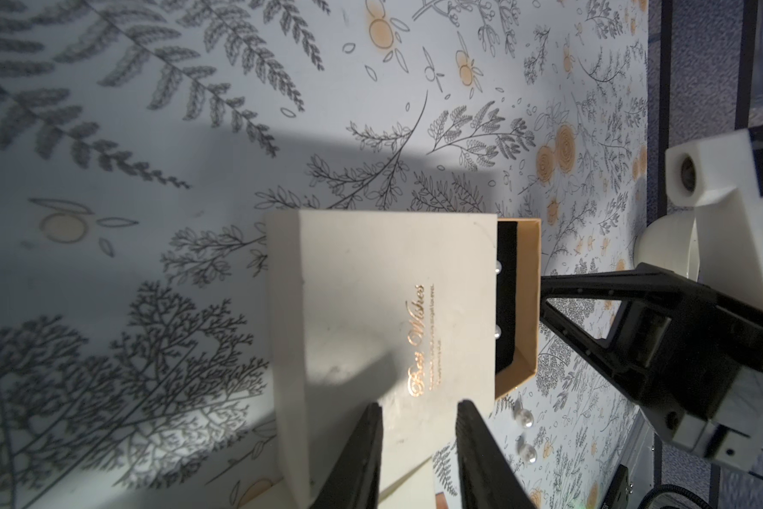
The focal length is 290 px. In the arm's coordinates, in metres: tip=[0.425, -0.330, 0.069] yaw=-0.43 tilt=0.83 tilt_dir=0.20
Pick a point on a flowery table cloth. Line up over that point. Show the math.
Flowery table cloth: at (190, 113)
Spot straight below the gripper: (398, 403)
Error right in the picture ≈ -0.054 m
Error up in the picture ≈ 0.090 m
Picture right, in the arm's axes = (cos(yaw), sin(yaw)) = (cos(-0.43), sin(-0.43)) = (0.909, -0.417)
Picture up, in the arm's axes = (-sin(yaw), cos(yaw)) = (0.417, 0.909)
Move = error right · picture right + error up · picture up = -0.054 · (0.909, -0.417) + 0.090 · (0.417, 0.909) = (-0.012, 0.104) m
Goal = tip + move = (0.425, -0.330) + (-0.012, 0.104) = (0.413, -0.226) m
Length of the move = √((-0.012)² + 0.104²) = 0.105 m
Lined up to begin with (within 0.02 m)? 0.105 ≥ 0.02, so no
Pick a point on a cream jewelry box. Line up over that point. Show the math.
Cream jewelry box: at (384, 282)
Spot straight below the gripper: (398, 403)
Error right in the picture ≈ -0.006 m
Error up in the picture ≈ 0.040 m
Picture right, in the arm's axes = (cos(yaw), sin(yaw)) = (cos(-0.43), sin(-0.43)) = (0.909, -0.417)
Picture up, in the arm's axes = (-sin(yaw), cos(yaw)) = (0.417, 0.909)
Move = error right · picture right + error up · picture up = -0.006 · (0.909, -0.417) + 0.040 · (0.417, 0.909) = (0.011, 0.039) m
Goal = tip + move = (0.425, -0.330) + (0.011, 0.039) = (0.436, -0.291) m
Length of the move = √(0.011² + 0.039²) = 0.041 m
Lined up to begin with (within 0.02 m)? 0.041 ≥ 0.02, so no
